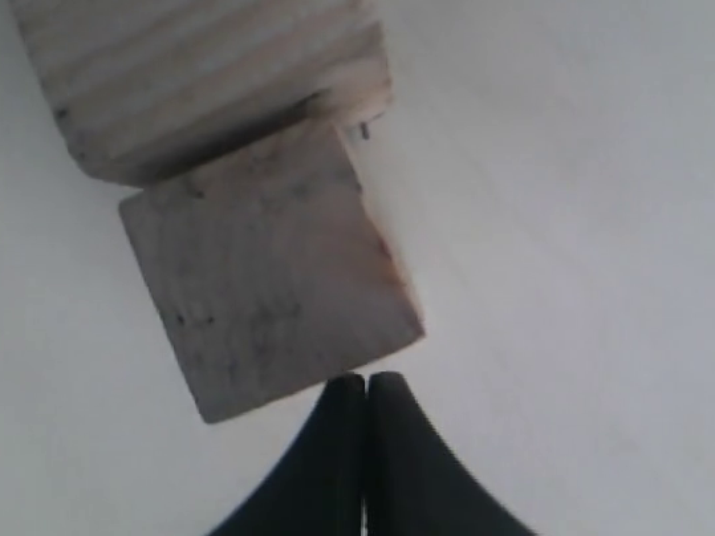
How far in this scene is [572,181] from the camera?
0.148 meters

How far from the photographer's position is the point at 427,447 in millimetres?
84

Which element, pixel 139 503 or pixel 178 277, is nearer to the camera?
pixel 178 277

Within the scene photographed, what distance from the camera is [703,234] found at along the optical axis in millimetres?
147

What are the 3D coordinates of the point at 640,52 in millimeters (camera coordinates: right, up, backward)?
(63, 48, -146)

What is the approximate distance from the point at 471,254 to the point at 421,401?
3.6 centimetres

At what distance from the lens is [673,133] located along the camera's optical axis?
146 mm

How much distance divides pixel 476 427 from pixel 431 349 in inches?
0.81

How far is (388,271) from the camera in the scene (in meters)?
0.101

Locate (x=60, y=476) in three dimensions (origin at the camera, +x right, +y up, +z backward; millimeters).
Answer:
(-72, -50, -163)

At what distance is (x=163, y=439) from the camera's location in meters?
0.160

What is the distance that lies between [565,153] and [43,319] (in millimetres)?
130

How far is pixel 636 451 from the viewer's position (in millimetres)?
151

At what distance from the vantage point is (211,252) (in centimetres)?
10.3

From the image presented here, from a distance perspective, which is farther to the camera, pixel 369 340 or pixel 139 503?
pixel 139 503

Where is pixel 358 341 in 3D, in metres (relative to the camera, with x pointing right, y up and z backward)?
(0.000, -0.011, -0.101)

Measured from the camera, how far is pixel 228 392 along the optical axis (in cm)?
10.4

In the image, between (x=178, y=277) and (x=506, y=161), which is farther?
(x=506, y=161)

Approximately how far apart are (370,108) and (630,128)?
6.0cm

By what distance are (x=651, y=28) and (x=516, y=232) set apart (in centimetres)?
5.4

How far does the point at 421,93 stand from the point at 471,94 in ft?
0.038
